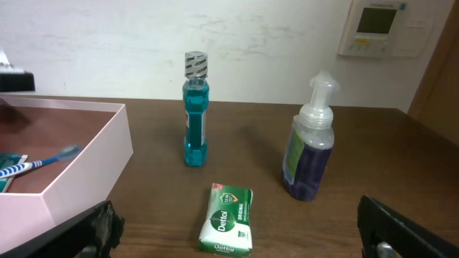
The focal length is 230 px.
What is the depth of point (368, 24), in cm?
53.9
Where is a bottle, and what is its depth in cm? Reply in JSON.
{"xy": [311, 140], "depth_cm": 29.4}
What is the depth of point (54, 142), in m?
0.394
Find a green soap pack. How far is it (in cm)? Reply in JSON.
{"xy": [225, 236], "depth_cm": 24.2}
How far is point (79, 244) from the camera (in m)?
0.073
